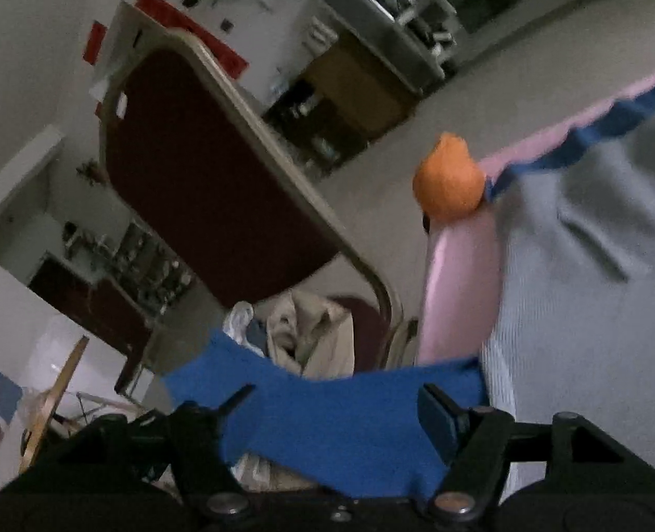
- How far does the camera sit from the spot at column 481, row 114?
- Its depth is about 1.51 metres.
- How far does the camera sit from the spot at column 154, row 276?
- Its depth is about 4.63 metres.
- How far does the camera sit from the spot at column 140, row 287?
- Its depth is about 4.72 metres.
- How far does the camera sit from the spot at column 281, row 8?
- Its depth is about 2.05 metres.
